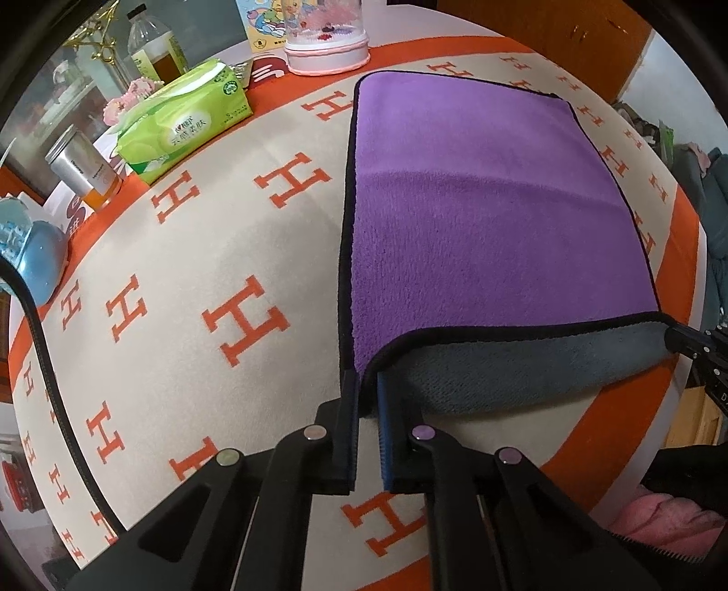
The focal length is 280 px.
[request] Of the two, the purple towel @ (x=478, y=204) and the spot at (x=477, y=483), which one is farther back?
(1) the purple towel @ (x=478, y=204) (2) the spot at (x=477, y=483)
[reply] 1
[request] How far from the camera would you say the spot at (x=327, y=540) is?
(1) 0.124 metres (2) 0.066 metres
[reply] 1
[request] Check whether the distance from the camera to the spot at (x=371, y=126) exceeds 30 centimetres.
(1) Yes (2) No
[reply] 2
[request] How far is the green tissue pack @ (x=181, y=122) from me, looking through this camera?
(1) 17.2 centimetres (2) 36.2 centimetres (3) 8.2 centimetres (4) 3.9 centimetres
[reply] 1
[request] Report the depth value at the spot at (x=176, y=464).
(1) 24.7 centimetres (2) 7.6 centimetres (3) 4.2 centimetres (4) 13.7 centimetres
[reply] 4
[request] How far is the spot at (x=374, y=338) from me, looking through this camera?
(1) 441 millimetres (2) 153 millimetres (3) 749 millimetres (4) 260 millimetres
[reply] 2
